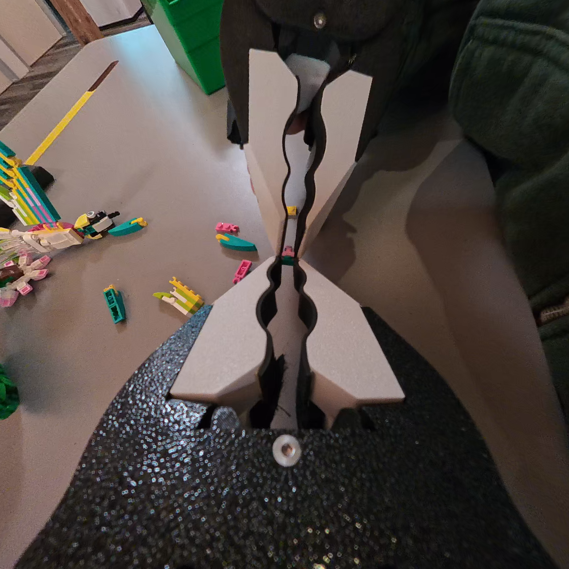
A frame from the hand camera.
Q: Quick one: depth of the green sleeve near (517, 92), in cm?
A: around 11.4 cm
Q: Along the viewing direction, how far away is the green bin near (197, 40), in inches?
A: around 11.6 in
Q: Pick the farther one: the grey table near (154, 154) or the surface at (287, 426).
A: the grey table near (154, 154)
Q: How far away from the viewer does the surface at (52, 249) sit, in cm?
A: around 25.0 cm
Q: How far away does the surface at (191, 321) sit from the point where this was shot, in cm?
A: around 8.8 cm
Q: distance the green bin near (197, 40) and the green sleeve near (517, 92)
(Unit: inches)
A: around 13.9 in
